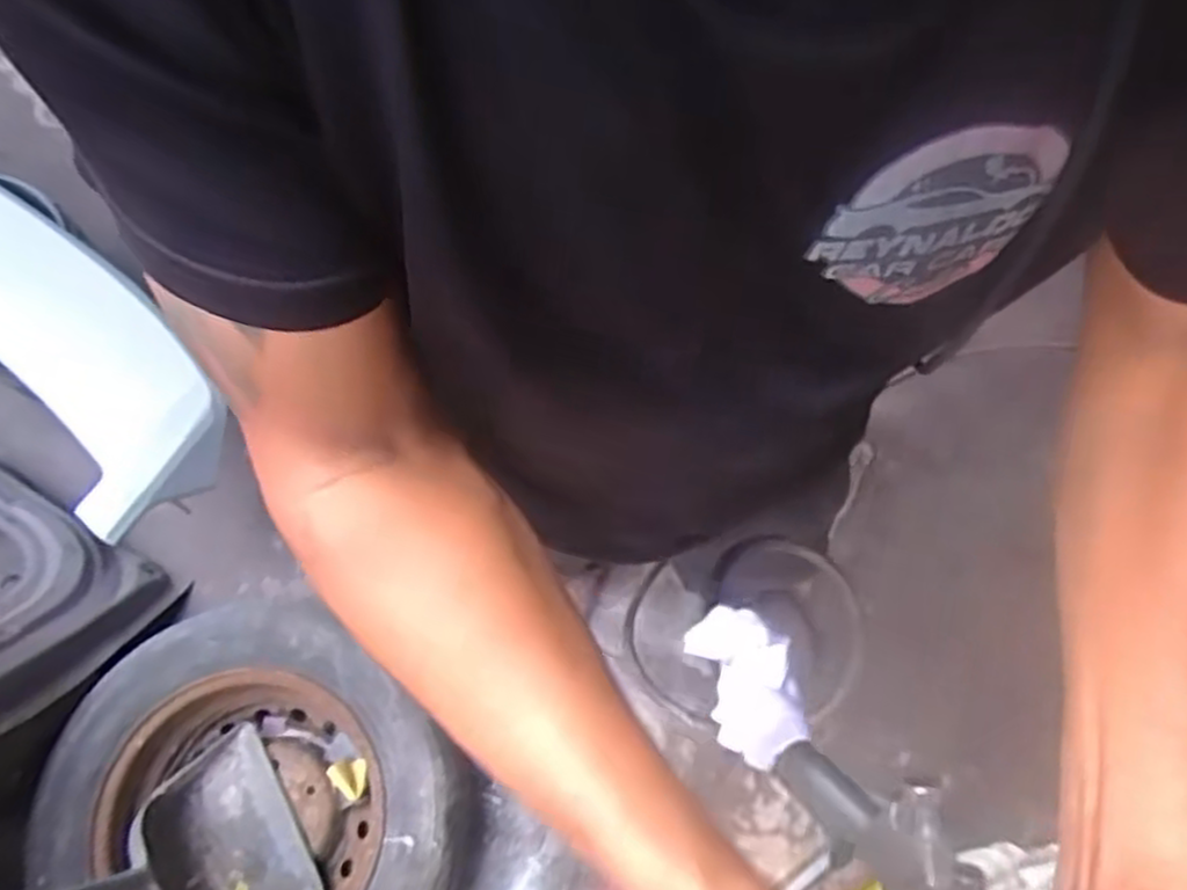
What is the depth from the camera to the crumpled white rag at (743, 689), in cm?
48.2
